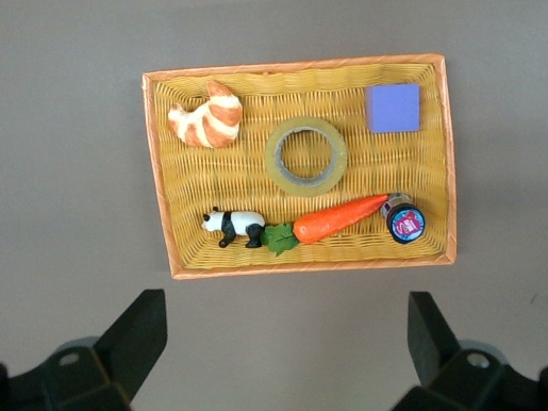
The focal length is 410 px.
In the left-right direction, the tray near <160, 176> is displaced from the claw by 19.6 centimeters to the left.
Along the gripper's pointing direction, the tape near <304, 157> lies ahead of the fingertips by 44.6 centimeters.
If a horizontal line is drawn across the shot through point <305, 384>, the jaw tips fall above it.
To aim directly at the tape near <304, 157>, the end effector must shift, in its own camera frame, up.
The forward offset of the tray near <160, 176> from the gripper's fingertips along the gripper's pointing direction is 39.0 centimeters.
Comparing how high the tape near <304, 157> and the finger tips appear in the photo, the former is higher.
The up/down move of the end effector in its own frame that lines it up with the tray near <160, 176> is 0.6 centimeters up.
